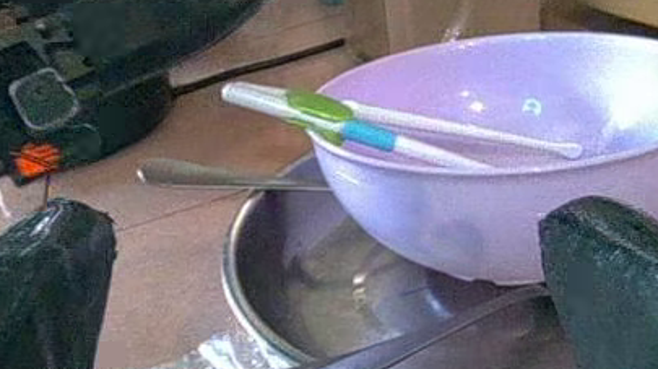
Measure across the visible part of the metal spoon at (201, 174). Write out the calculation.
Real size ~ 6.9 cm
Edge pixels: (137, 172), (293, 178)
Size in the image = sqrt((293 - 137)**2 + (178 - 172)**2) = 156 px
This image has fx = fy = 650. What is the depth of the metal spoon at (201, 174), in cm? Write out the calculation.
Depth = focal length * real size / size in the image = 650 * 6.9 / 156 = 28.8 cm
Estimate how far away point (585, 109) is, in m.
0.265
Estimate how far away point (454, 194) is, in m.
0.184
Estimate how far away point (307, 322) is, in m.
0.255
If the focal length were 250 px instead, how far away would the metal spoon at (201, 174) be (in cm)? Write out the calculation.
Depth = focal length * real size / size in the image = 250 * 6.9 / 156 = 11.1 cm
